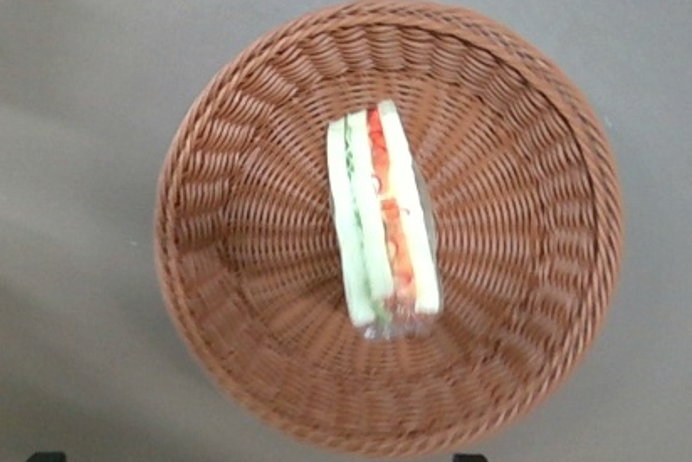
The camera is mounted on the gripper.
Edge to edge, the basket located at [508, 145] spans 0.289m.
